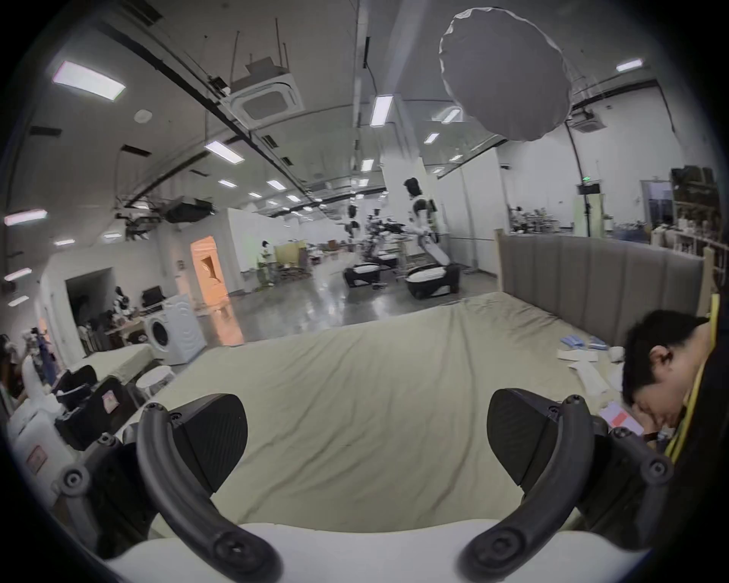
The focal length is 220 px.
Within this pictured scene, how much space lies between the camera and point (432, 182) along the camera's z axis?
161.92 inches

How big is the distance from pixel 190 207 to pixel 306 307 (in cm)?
548.5

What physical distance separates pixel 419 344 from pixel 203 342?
3.122m

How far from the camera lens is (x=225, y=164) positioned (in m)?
6.069

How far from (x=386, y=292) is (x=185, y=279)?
7.370 meters

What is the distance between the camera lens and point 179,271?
19.112ft

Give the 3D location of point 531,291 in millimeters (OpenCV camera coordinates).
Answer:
(835, -2, 875)

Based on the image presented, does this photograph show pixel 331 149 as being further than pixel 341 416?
Yes

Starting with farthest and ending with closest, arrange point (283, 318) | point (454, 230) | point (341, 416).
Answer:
point (454, 230)
point (283, 318)
point (341, 416)

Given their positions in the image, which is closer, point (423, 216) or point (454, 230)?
point (423, 216)

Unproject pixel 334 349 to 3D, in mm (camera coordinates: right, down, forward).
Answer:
(-140, 265, 976)

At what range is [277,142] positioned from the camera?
6132mm

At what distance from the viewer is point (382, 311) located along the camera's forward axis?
270.2 cm

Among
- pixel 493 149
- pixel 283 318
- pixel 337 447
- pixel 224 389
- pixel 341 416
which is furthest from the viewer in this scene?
pixel 283 318

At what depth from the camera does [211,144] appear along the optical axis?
2.730 meters

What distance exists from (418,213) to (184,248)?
8288 millimetres

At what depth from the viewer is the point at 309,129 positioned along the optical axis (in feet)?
19.263

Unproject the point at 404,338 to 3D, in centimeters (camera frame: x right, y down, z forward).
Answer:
(17.7, 20.6, 93.8)

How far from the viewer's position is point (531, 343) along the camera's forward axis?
623 millimetres

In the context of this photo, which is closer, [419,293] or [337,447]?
[337,447]

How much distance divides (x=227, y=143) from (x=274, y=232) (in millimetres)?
4724

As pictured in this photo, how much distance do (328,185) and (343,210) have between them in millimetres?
1366

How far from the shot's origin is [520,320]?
791mm
